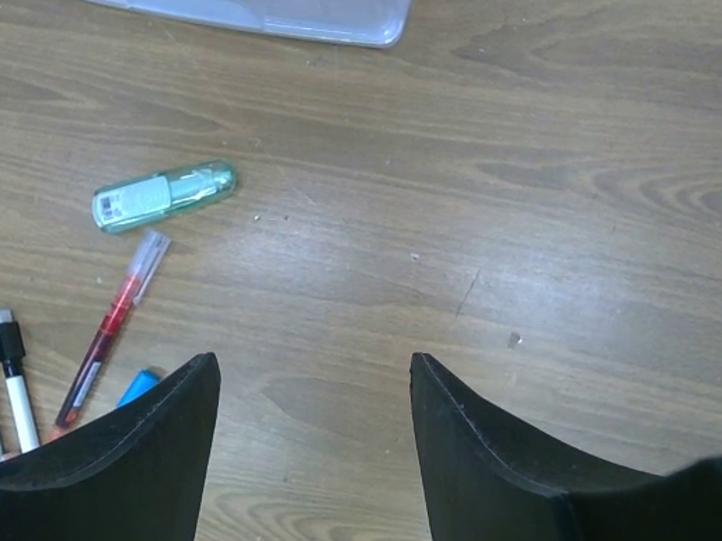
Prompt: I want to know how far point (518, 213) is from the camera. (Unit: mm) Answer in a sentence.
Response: The camera is separated from point (518, 213) by 290 mm.

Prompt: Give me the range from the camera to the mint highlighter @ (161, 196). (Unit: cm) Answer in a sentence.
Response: The mint highlighter @ (161, 196) lies at roughly 30.3 cm from the camera.

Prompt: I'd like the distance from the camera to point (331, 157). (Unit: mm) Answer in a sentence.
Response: Seen from the camera, point (331, 157) lies at a depth of 305 mm.

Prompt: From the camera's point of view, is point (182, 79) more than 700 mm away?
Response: no

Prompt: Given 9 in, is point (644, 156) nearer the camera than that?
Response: no

